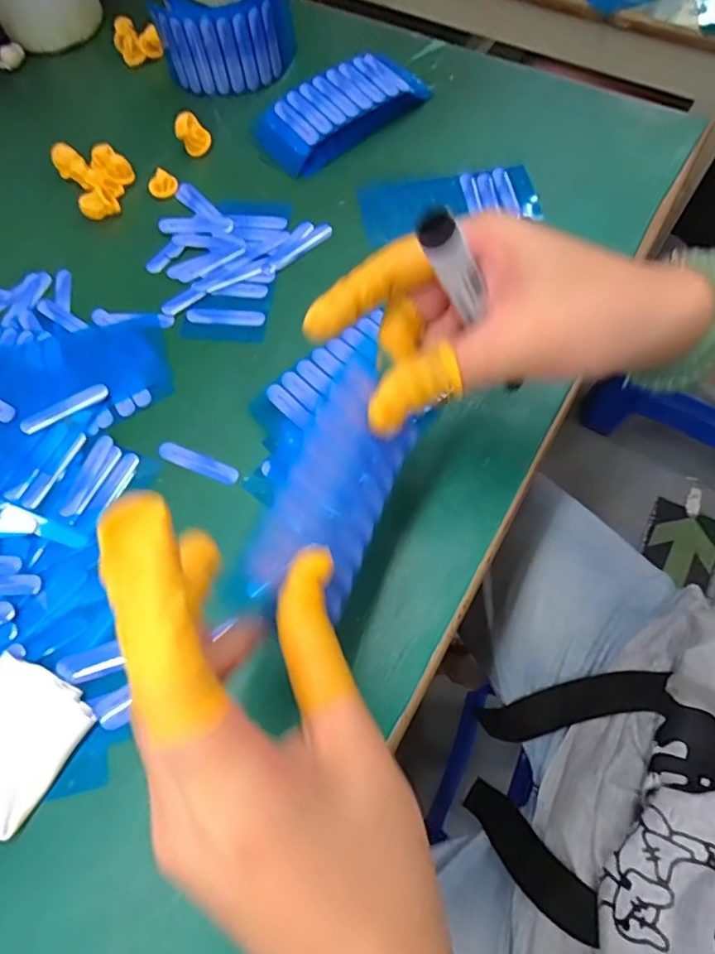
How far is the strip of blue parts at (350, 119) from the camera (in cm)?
40.7
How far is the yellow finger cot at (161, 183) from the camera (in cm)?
39.5
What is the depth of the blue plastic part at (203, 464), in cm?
31.2
